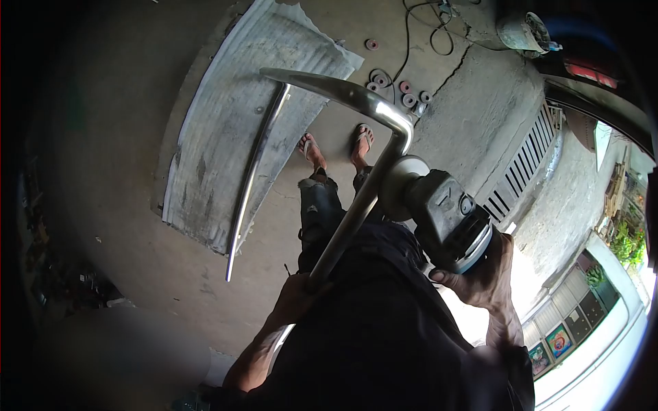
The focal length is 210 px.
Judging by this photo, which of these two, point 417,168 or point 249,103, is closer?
point 417,168

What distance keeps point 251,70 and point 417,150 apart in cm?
106.9

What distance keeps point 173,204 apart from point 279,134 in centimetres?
52.1

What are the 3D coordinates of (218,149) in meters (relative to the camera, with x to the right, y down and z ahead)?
(-0.380, -0.221, 0.556)

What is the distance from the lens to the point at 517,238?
1.935 metres

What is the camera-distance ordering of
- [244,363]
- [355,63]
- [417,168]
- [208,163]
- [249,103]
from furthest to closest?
[208,163], [249,103], [355,63], [244,363], [417,168]

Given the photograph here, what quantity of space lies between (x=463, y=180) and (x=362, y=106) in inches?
54.45

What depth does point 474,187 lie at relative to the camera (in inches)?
51.16

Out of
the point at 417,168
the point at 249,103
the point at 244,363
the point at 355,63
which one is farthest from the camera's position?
the point at 249,103

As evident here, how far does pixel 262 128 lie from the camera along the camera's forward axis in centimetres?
53.4

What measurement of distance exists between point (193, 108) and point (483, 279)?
0.789 metres

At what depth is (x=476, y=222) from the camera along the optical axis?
16.5 cm

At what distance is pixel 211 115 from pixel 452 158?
134.5cm

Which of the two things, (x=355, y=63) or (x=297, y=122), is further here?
(x=297, y=122)

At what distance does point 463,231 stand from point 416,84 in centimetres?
122.0

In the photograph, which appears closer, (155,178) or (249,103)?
(249,103)

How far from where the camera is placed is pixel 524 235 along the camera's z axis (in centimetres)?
193.8

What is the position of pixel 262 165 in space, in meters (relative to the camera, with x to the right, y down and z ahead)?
(-0.238, -0.168, 0.603)

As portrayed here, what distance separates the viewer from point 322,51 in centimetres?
43.6

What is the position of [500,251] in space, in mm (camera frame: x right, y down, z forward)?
(170, 33, 174)

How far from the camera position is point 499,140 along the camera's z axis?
111.1 cm

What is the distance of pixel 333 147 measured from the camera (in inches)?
47.98

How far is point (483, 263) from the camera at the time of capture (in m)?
0.183
